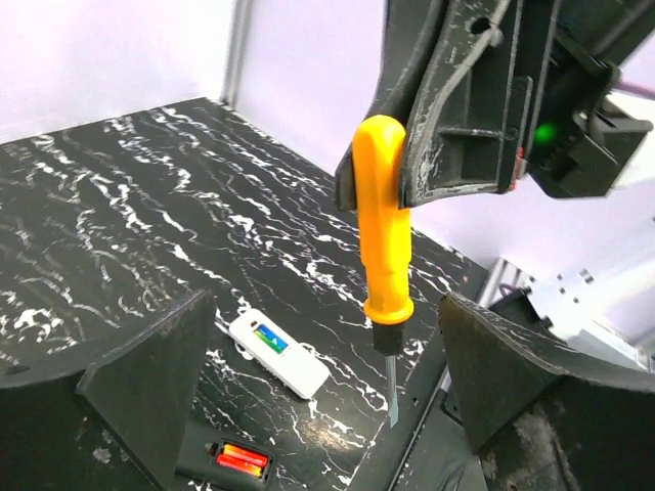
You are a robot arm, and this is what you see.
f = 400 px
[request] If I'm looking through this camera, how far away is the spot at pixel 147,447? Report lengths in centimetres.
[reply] 9.5 cm
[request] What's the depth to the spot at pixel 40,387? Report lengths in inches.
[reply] 2.4 in
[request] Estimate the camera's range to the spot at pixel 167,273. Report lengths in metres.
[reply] 0.538 m
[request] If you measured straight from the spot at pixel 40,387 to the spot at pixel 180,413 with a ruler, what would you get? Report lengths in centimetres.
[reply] 6.3 cm
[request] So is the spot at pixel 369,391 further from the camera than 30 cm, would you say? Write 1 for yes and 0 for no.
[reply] 1
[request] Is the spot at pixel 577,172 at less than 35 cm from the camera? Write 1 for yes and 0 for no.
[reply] 1
